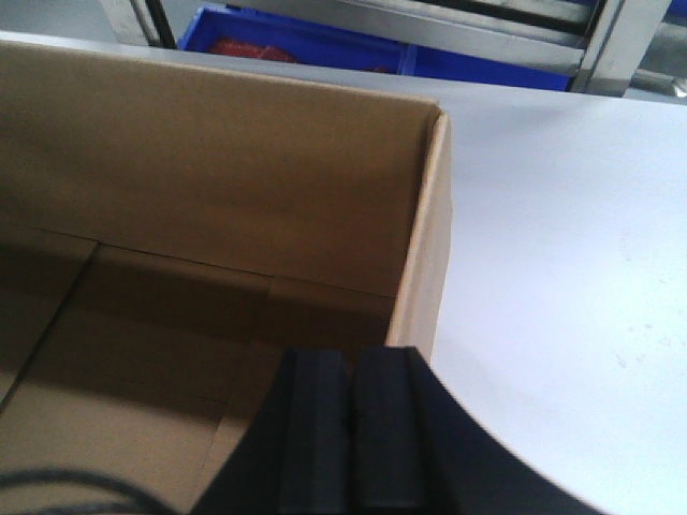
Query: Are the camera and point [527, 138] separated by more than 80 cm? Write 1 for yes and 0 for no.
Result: 0
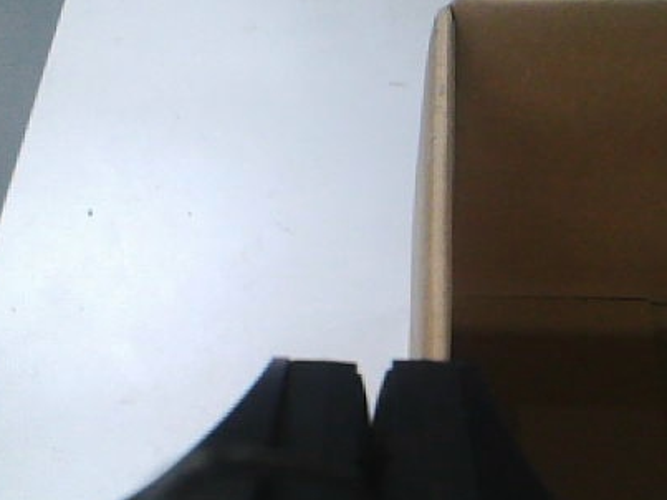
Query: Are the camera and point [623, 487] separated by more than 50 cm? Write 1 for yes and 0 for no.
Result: 0
